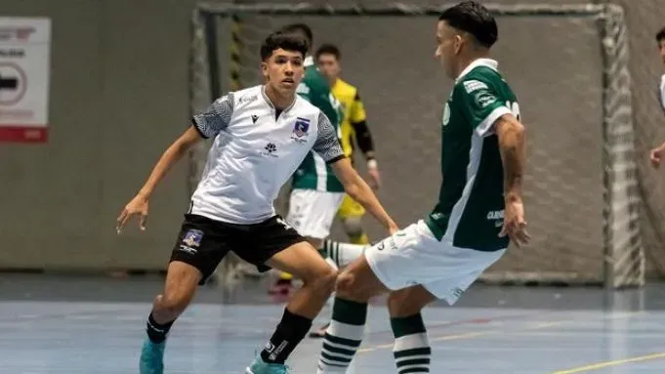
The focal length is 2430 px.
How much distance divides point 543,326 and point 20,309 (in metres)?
4.66

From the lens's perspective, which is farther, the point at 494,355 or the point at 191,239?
the point at 494,355

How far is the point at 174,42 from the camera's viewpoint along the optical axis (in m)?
27.3

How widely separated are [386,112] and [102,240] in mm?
3585

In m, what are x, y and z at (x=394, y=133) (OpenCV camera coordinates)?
(0.68, -0.60, 27.02)

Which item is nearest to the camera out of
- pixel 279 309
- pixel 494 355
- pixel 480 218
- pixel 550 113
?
pixel 480 218

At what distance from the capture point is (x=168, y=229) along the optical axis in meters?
27.3

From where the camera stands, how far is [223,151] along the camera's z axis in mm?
13247

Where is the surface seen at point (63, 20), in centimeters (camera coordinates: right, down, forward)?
(-304, -188, 2757)

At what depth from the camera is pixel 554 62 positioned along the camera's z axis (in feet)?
86.9

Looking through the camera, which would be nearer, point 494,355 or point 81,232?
point 494,355

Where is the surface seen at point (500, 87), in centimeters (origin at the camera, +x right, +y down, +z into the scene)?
(72, -43, 1043)

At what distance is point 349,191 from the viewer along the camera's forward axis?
1313 centimetres

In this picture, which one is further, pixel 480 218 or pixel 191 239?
pixel 191 239

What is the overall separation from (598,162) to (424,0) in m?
2.68

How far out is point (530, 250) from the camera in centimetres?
2668

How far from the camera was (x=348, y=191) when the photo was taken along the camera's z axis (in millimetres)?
13141

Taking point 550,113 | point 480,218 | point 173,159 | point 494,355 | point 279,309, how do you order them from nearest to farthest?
point 480,218, point 173,159, point 494,355, point 279,309, point 550,113

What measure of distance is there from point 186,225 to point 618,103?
42.4 ft

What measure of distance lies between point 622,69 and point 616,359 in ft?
35.1

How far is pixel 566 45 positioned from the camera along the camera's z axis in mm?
26494

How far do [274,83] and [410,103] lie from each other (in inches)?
545

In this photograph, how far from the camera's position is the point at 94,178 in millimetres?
27696
